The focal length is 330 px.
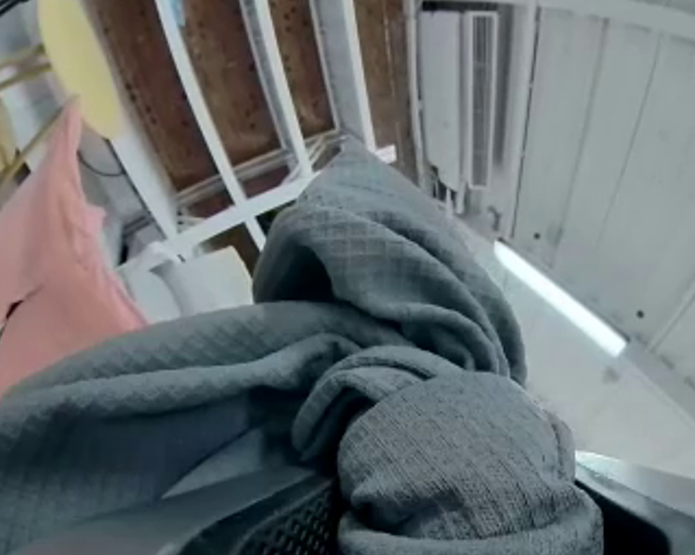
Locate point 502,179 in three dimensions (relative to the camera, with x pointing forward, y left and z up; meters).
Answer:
(2.525, -1.271, 0.861)

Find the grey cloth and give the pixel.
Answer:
(460, 495)

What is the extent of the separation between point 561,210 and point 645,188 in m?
0.72

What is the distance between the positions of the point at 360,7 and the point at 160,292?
7.639ft

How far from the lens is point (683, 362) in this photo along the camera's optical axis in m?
1.42

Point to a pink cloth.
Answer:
(33,275)

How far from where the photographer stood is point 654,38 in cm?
94.4

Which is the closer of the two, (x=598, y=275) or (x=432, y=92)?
(x=598, y=275)

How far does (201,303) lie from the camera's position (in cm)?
204.3

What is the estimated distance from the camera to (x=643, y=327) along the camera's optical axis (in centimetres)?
167.9

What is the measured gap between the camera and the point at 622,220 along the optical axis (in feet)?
5.20

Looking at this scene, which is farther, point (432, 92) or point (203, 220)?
point (432, 92)

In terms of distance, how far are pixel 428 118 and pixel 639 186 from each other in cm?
179.4

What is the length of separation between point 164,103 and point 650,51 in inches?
111.89

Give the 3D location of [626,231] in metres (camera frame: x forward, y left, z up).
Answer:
(1.579, -1.717, 0.323)

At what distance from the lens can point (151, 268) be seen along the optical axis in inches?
77.79

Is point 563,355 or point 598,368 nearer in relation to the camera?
point 598,368

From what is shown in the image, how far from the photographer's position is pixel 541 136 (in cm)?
193.0

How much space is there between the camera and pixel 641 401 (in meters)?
1.91
